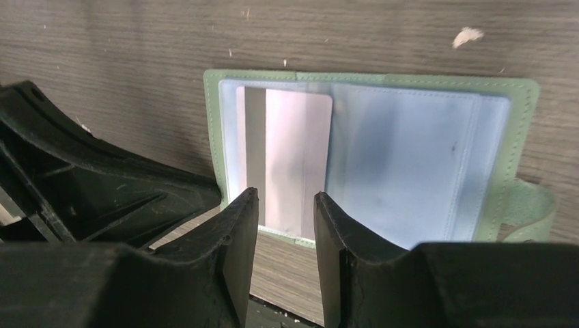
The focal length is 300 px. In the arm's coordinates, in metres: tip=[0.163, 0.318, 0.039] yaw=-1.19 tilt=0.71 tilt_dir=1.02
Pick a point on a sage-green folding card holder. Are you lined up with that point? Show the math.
Sage-green folding card holder: at (517, 203)
Where the gripper would land if lowered vertically: (304, 182)
Error right in the image ≈ 0.102 m
Error up in the image ≈ 0.007 m, ignoring height (the point only appears below the landing spot because of the viewpoint)
Image right, in the arm's axes = (cos(yaw), sin(yaw)) = (cos(-1.19), sin(-1.19)) = (0.372, -0.928)
Image up, in the arm's axes = (-sin(yaw), cos(yaw)) = (0.928, 0.372)
Move = error right × image right + error up × image up = 0.102 × (0.372, -0.928) + 0.007 × (0.928, 0.372) = (0.044, -0.092) m
Goal = tip + move = (0.163, 0.318) + (0.044, -0.092) = (0.207, 0.226) m
Distance to move = √(0.044² + (-0.092)²) = 0.102 m
Lined up (within 0.02 m)? 0.102 ≥ 0.02, so no
